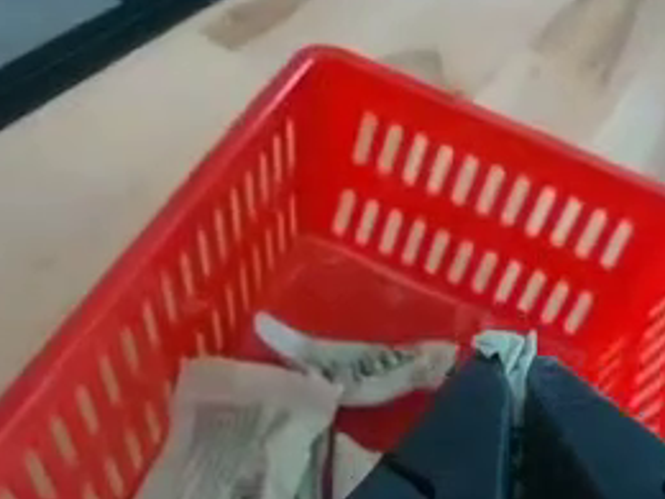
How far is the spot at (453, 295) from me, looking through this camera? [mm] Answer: 232 mm.
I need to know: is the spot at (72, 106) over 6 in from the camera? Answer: Yep.
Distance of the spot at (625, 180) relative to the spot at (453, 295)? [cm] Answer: 6.0 cm.
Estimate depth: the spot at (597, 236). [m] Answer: 0.207 m.
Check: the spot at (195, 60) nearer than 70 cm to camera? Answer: Yep.
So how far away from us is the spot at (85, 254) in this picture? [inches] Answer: 9.0 in.
